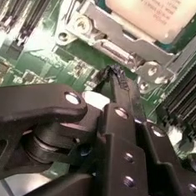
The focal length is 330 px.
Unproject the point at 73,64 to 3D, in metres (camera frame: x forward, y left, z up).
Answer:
(0.195, 0.014, 0.019)

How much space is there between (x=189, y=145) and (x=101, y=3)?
9.9cm

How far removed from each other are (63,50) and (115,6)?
4.0 cm

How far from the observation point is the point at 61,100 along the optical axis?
0.11 metres

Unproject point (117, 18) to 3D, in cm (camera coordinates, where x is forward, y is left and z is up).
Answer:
(17.6, -1.0, 4.1)

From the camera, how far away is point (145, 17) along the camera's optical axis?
17.4cm

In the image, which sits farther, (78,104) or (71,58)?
(71,58)

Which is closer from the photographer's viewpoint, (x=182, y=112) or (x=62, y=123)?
(x=62, y=123)

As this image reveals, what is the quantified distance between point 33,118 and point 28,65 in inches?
3.94

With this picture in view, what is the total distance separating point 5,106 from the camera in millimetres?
94

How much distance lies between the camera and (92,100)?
14.1cm

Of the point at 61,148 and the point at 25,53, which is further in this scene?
the point at 25,53

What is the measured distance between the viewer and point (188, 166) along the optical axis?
122 mm

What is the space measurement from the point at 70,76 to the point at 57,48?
0.02 m

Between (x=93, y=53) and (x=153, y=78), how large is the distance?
3.7 cm

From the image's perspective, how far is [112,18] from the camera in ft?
0.57

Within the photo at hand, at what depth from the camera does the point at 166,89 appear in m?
0.20

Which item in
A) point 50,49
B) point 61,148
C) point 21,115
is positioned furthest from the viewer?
point 50,49

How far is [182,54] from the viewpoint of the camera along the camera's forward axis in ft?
0.62

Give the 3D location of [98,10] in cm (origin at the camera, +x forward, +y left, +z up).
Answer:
(17.3, 0.0, 4.5)

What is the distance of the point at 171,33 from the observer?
0.583 feet

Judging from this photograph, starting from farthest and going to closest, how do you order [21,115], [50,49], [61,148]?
1. [50,49]
2. [61,148]
3. [21,115]

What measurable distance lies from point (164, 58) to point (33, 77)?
0.08 m
